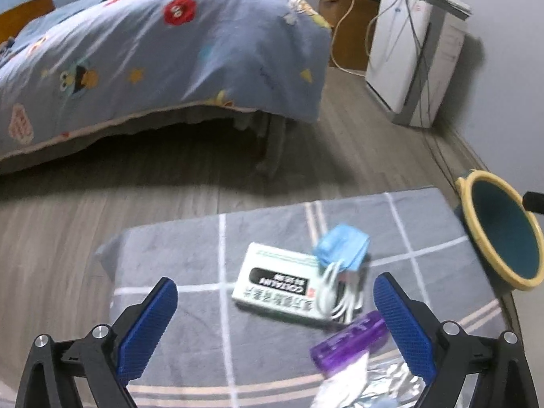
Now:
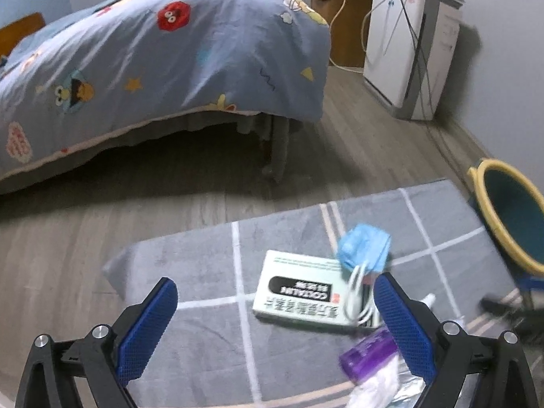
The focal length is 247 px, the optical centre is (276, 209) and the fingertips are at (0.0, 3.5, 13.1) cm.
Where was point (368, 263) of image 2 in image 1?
[343, 262]
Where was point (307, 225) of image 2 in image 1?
[290, 222]
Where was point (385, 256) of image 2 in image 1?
[362, 256]
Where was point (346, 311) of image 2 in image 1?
[319, 306]
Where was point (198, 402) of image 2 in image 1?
[175, 381]
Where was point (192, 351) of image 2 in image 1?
[173, 333]
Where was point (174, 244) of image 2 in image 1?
[164, 232]
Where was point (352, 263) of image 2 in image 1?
[328, 260]
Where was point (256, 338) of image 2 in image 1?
[234, 324]
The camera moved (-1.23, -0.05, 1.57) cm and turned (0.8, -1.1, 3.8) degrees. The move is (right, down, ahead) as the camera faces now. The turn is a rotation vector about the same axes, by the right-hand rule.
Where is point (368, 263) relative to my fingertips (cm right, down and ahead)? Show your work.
Same point in image 1: (343, 262)
Lens distortion: too large to triangulate
Estimated depth: about 22.5 cm
Right of the camera: about 9.0 cm
Down from the camera: about 5.3 cm
Offset = (right, down, depth) - fingertips = (9.0, 5.3, 22.5) - (0.0, 3.5, 13.1) = (9.0, 1.8, 9.4) cm
Between the fingers? no
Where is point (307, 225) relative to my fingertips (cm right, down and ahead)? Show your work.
Same point in image 1: (290, 222)
Lens distortion: small
Corrected for the turn = (290, 222) rotated by (-0.8, 1.1, -3.8) degrees = (296, 224)
Shift in x = 296 - 307 = -11 px
Pixels from centre = 296 - 276 = 20 px
Depth = (focal length * move right - pixels from centre * move ahead) / shift = (247 * (-1.23) - 20 * 1.57) / (-11) = (-303.81 - 31.4) / (-11) = -335.21 / (-11) = 30.5 cm
Right of the camera = (x - centre x) * depth / focal length = (307 - 276) * 30.5 / 247 = 3.8 cm
Down from the camera = (y - centre y) * depth / focal length = (225 - 209) * 30.5 / 247 = 2.0 cm
Offset = (right, down, depth) - fingertips = (3.8, 2.0, 30.5) - (0.0, 3.5, 13.1) = (3.8, -1.5, 17.4) cm
Between the fingers? no
